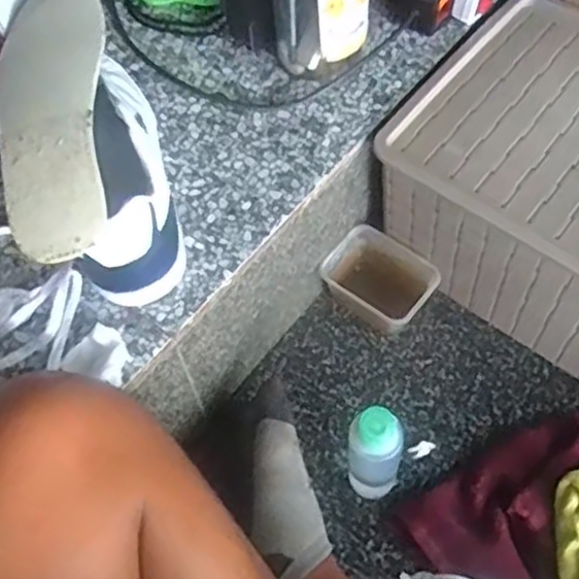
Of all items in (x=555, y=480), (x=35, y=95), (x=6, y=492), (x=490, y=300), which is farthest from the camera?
(x=490, y=300)

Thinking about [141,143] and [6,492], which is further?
[141,143]

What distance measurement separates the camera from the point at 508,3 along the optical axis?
74.6cm

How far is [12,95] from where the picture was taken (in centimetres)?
57.1

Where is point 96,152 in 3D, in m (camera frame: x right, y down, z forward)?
(-0.138, -0.098, 0.523)

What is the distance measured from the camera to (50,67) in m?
0.57

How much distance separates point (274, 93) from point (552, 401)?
1.323 feet

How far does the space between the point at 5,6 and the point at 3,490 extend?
42.1cm

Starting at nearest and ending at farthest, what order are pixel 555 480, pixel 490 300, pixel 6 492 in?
pixel 6 492
pixel 555 480
pixel 490 300

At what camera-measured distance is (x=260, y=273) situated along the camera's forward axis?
2.082ft

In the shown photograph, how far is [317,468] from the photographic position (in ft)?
2.26

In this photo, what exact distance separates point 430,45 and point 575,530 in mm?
466

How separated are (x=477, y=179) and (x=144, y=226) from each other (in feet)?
0.98

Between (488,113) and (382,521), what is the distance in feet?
1.27

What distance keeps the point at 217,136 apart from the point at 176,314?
0.619 ft

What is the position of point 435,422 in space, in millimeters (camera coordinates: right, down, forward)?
(140, 128, 711)

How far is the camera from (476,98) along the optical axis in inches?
27.12

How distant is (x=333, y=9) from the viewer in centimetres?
62.4

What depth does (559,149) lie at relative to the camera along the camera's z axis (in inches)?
25.85

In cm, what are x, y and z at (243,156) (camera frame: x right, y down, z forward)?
(-4.2, -12.1, 66.2)

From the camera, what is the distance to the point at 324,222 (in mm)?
691

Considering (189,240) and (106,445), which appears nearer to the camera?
(106,445)

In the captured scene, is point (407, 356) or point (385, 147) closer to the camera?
point (385, 147)
